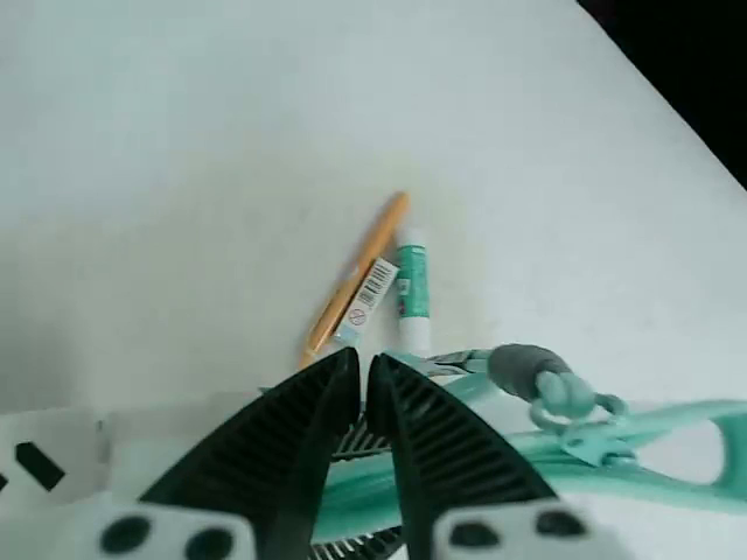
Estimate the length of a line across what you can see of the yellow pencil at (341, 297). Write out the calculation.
Physical size ≈ 13.7 cm
Edges: (300, 364), (406, 194)
Apparent size = √((406 − 300)² + (364 − 194)²) = 200 px
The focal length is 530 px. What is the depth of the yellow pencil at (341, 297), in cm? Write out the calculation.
Depth = focal length × physical size ÷ apparent size = 530 × 13.7 ÷ 200 = 36.3 cm
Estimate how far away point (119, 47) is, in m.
0.371
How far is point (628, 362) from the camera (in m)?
0.368
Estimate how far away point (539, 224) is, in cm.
38.5
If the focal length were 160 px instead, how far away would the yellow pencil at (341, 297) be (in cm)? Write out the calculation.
Depth = focal length × physical size ÷ apparent size = 160 × 13.7 ÷ 200 = 11.0 cm
